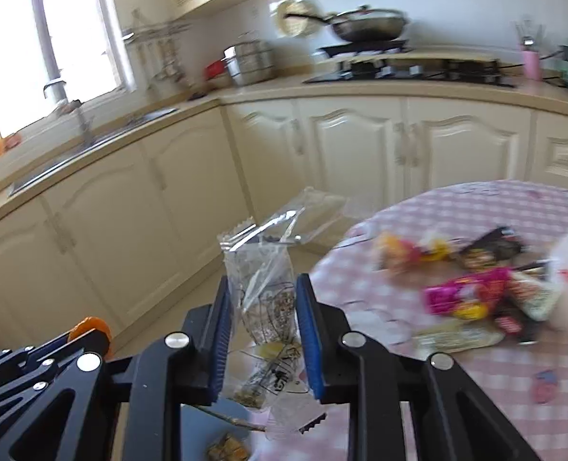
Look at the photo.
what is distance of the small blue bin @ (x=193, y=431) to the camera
63.6 centimeters
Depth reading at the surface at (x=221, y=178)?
133.9 centimeters
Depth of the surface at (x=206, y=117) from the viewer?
118.5 centimeters
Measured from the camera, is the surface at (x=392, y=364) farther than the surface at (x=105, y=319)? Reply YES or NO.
NO
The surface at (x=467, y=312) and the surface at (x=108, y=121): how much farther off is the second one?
112.3 centimeters
